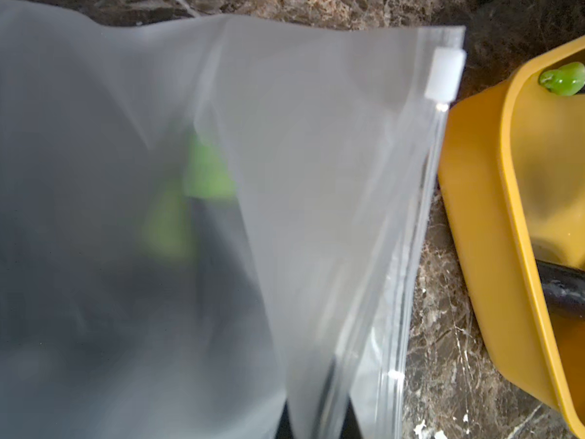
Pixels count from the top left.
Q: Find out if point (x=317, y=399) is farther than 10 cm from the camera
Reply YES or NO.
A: NO
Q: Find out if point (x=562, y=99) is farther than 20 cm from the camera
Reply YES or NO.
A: YES
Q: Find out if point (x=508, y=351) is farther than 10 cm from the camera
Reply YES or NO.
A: YES
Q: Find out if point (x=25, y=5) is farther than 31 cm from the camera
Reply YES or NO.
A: NO
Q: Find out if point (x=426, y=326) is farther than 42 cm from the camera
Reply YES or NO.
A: NO
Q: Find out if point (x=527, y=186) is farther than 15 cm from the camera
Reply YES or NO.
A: YES
